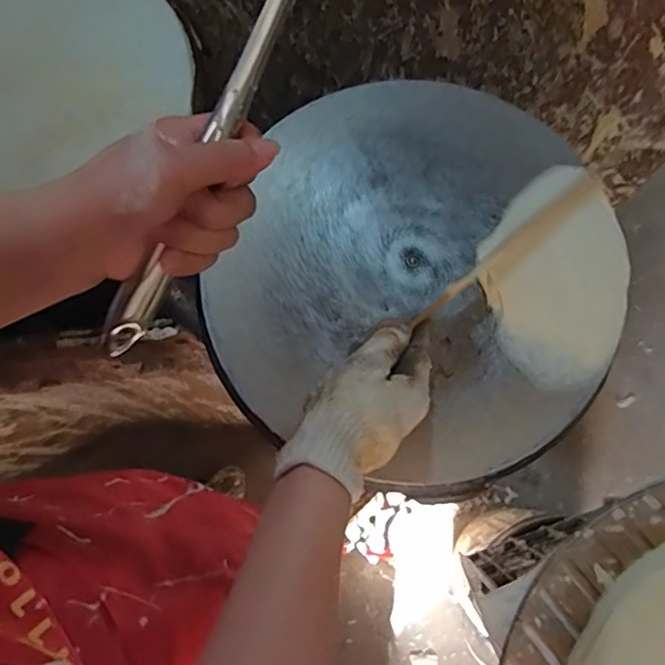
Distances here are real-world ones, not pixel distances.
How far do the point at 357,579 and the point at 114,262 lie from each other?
1180 millimetres

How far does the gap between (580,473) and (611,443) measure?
0.341 ft

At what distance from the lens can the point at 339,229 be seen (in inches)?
21.06

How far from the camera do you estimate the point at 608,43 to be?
686mm

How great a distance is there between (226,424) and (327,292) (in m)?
0.927

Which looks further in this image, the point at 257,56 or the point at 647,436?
the point at 647,436

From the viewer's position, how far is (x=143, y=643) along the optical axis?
0.431 meters

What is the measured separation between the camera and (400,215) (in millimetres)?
537

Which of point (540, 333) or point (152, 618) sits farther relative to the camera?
point (540, 333)

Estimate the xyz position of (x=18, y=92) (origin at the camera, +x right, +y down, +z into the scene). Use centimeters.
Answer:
(-33.5, -25.6, 61.3)

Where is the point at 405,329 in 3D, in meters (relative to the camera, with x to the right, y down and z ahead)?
(0.055, -0.002, 0.438)

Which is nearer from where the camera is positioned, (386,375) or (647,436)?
(386,375)

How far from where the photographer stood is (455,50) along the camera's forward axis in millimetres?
768

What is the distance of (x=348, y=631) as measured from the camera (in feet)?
4.148

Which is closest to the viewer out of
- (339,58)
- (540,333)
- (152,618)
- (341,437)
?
(341,437)

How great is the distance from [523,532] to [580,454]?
0.540 metres

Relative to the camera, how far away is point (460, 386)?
500mm

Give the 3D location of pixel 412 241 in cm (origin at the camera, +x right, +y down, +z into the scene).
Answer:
(7.3, -8.4, 53.0)

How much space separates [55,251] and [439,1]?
0.628m

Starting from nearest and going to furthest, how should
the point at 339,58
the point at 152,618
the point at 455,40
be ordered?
the point at 152,618 → the point at 455,40 → the point at 339,58

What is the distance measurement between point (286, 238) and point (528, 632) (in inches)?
16.25

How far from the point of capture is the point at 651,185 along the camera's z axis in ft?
4.924

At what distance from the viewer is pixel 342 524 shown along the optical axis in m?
0.357
